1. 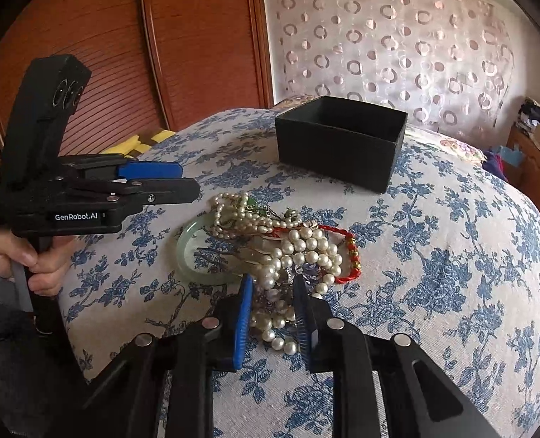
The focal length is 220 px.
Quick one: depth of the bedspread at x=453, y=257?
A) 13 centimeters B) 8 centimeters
A
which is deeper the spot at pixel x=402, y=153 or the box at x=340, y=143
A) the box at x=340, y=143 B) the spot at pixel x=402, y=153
B
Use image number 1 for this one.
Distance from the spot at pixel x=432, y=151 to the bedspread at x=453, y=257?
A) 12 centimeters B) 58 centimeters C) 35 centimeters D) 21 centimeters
D
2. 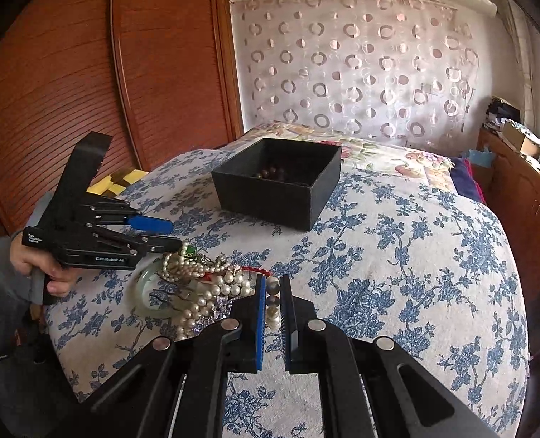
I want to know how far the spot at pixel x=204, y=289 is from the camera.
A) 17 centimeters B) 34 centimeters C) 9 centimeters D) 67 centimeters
A
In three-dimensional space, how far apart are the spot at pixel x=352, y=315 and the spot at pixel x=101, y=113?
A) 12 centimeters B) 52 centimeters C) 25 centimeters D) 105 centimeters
D
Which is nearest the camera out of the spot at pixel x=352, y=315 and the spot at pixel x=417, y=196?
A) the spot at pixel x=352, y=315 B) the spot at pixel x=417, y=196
A
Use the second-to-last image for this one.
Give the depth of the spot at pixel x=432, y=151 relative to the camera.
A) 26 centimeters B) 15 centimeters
A
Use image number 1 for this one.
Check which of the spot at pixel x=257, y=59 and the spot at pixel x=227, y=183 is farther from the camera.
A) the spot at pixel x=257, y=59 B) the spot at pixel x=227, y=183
A
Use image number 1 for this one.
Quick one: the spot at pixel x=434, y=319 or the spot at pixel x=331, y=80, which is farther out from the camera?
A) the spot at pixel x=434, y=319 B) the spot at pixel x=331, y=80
B
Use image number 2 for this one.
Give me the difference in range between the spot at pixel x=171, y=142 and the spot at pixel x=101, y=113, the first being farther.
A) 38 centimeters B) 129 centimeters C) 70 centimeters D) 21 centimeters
A
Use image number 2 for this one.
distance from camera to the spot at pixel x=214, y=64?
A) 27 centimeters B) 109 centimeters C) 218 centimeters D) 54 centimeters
B
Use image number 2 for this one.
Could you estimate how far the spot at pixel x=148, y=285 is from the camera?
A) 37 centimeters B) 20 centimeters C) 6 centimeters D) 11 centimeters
B
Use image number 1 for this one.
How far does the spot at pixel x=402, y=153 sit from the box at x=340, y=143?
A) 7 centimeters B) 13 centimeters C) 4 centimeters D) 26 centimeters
B
